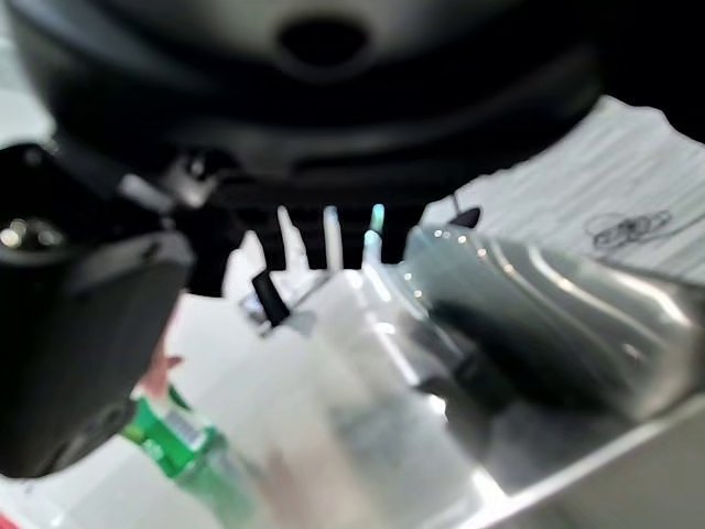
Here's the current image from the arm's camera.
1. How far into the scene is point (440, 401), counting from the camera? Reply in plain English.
Estimated at 12.3 centimeters.
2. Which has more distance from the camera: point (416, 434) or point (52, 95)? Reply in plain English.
I think point (416, 434).
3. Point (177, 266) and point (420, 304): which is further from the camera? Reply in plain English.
That's point (420, 304).
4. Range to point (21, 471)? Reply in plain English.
I'd estimate 6.9 centimeters.
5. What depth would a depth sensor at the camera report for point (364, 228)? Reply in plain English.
Around 11.3 centimeters.
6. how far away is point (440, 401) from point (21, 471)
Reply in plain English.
It comes to 11.6 centimeters.
